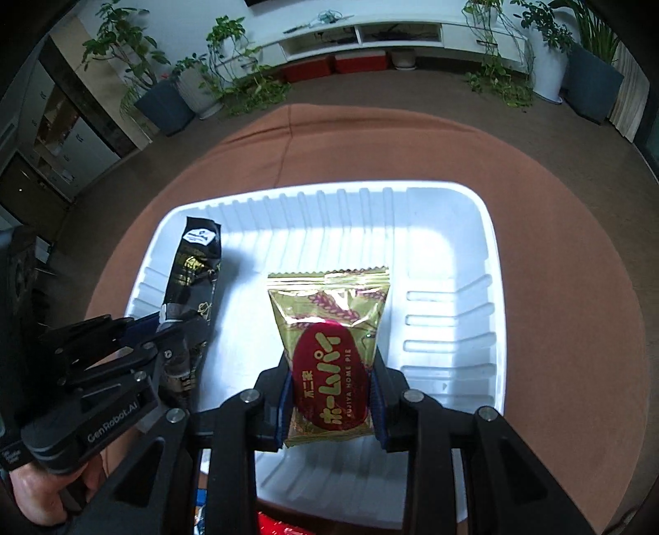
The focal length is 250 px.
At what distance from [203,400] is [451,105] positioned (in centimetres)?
140.0

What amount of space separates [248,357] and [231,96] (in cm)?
210.0

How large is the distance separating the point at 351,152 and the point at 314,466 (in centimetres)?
23.2

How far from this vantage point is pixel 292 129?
9.16 inches

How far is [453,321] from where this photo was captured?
4.77 inches

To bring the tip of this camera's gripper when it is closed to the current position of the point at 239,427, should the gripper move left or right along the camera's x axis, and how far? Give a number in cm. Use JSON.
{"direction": "left", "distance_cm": 2.7}

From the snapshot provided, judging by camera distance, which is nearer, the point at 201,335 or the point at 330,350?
the point at 330,350

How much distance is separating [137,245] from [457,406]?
0.346 m

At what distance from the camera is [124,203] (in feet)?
4.748

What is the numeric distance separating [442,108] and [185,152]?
1627 millimetres

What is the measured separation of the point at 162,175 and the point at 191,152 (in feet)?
0.900

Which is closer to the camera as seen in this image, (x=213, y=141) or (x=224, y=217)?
(x=224, y=217)

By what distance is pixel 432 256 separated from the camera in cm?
14.1

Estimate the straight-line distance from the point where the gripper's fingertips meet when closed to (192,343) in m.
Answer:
0.088

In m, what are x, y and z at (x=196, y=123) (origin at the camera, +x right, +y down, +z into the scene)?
(-1.135, -1.360, 1.594)

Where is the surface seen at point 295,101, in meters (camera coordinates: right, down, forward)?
(-0.216, -1.113, 1.234)

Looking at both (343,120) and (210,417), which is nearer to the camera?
(210,417)

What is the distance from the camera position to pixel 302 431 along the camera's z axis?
0.092 m

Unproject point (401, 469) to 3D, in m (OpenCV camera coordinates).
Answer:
(0.036, 0.096, 0.101)

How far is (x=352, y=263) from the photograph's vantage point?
155mm

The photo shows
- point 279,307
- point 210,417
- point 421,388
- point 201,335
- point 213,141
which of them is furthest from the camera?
point 213,141

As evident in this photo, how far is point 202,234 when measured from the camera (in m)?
0.159

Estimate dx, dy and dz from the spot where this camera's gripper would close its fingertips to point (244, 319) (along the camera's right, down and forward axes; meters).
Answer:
(-0.058, -0.013, 0.031)

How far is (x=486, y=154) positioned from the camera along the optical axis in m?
0.163

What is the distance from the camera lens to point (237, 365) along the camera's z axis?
0.487 feet

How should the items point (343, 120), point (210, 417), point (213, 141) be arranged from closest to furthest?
point (210, 417) → point (343, 120) → point (213, 141)

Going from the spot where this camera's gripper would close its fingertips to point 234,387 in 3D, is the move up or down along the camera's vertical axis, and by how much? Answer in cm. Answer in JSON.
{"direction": "down", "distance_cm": 2.9}
